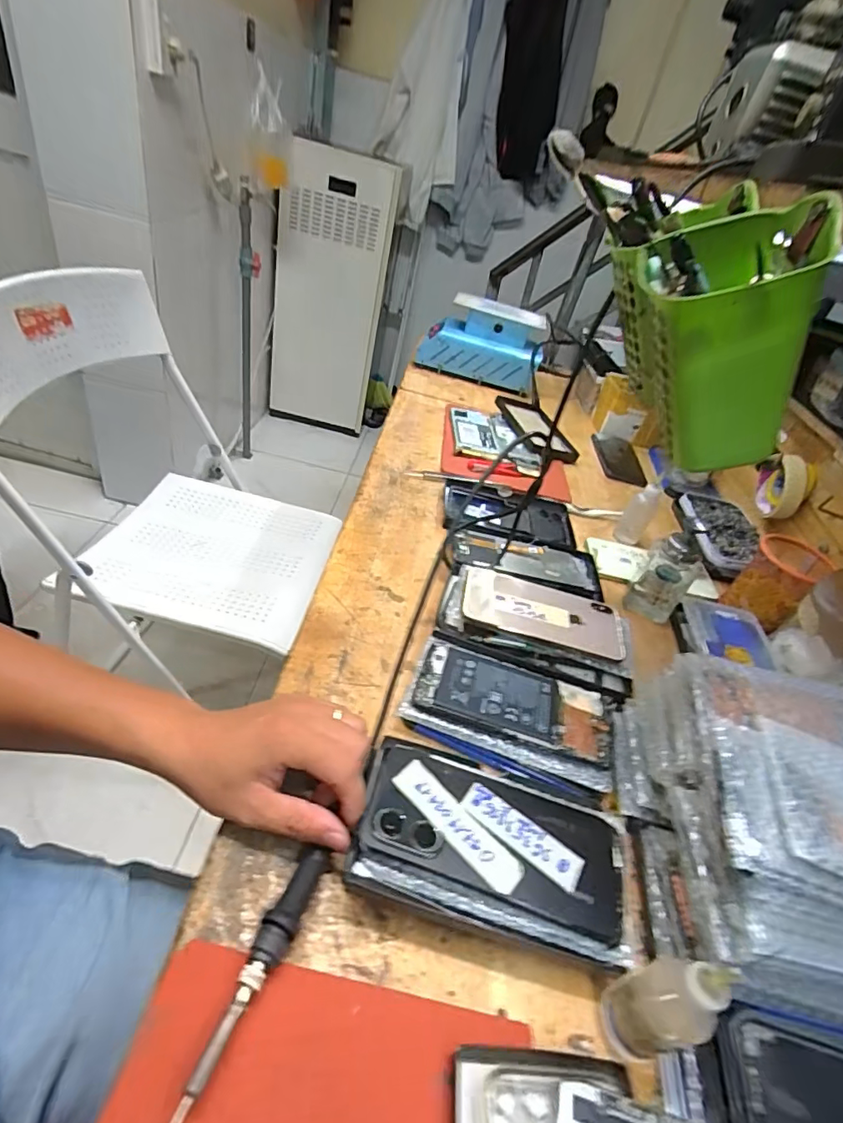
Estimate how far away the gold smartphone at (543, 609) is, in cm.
51.0
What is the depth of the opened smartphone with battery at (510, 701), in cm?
44.1
